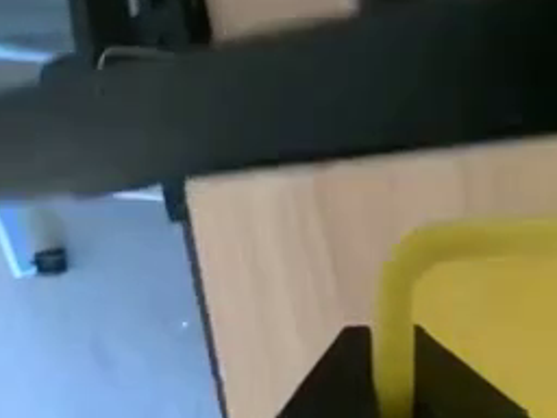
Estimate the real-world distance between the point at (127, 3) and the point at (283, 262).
101 mm.
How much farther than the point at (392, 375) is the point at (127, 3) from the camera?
150 mm.
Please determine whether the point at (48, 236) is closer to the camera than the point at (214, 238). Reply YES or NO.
NO.
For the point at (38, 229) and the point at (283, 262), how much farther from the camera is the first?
1178 mm.
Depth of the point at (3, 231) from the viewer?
1362 mm.
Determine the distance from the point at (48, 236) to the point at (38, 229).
27 mm.
